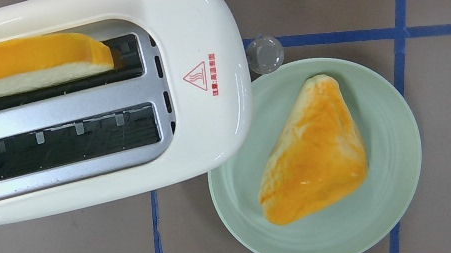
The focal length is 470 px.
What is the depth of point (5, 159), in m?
0.349
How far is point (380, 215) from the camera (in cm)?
44.7
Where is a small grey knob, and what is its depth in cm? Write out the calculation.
Position in the image: (267, 52)
Edge pixels: (261, 36), (269, 73)
Span in pixels = sqrt((269 - 261)^2 + (73 - 36)^2) = 38 px
True span: about 2.4 cm
Depth = focal length * true span / span in pixels = 470 * 2.4 / 38 = 29.7 cm
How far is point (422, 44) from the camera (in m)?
0.435
